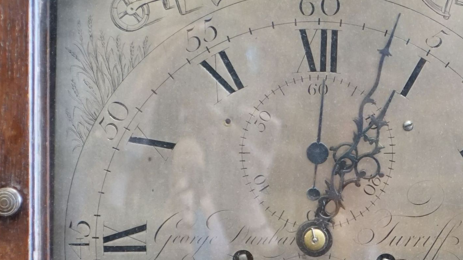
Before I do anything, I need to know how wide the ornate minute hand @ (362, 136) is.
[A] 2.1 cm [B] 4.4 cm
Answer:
A
